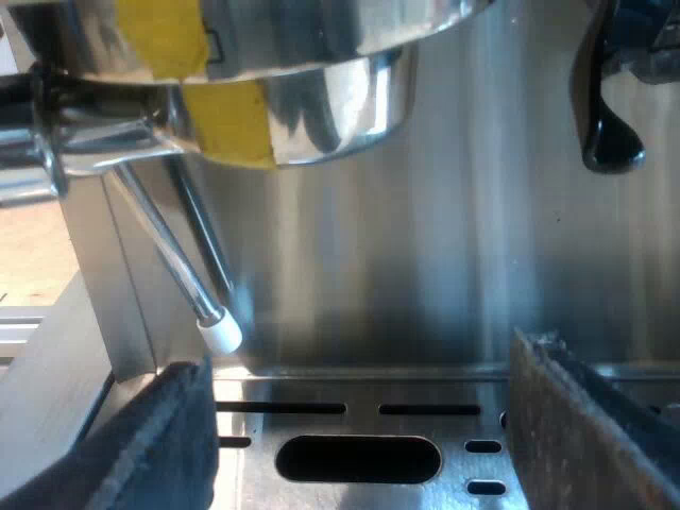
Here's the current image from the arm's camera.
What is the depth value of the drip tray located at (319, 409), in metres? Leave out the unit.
0.243
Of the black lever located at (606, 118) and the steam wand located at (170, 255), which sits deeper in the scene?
steam wand
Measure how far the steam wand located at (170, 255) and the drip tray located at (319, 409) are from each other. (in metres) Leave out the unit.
0.079
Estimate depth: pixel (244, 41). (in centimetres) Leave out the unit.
9.0
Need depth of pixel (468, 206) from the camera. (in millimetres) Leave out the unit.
220
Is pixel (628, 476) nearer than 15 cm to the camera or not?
yep
